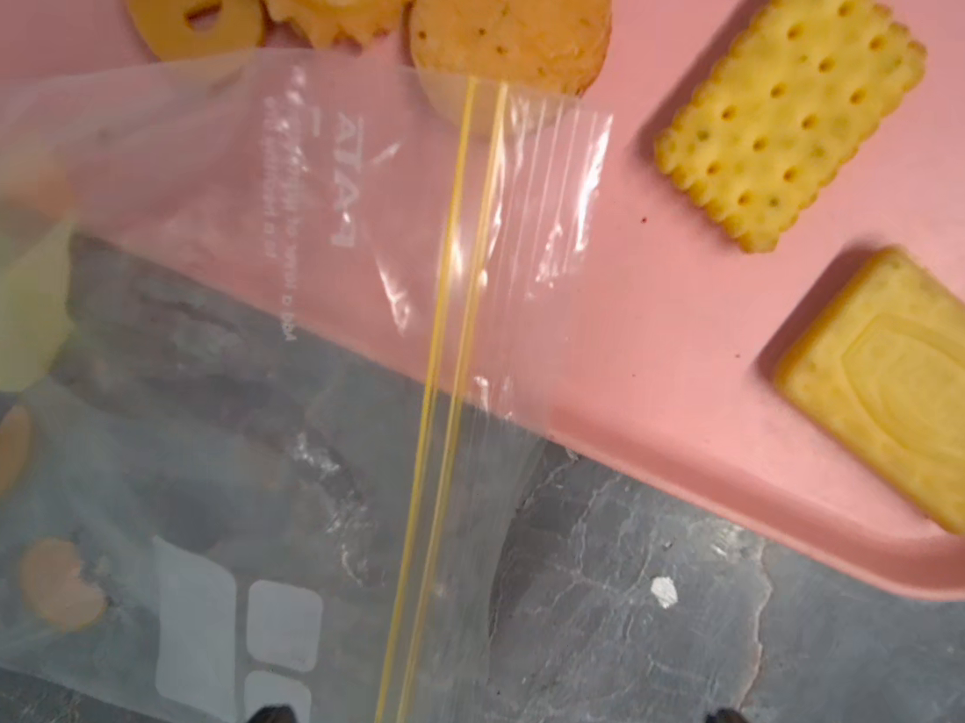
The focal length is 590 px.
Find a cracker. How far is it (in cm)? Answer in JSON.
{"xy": [806, 84], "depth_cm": 11.6}
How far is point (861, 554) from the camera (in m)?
0.136
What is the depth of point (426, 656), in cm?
16.3
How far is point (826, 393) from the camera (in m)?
0.127
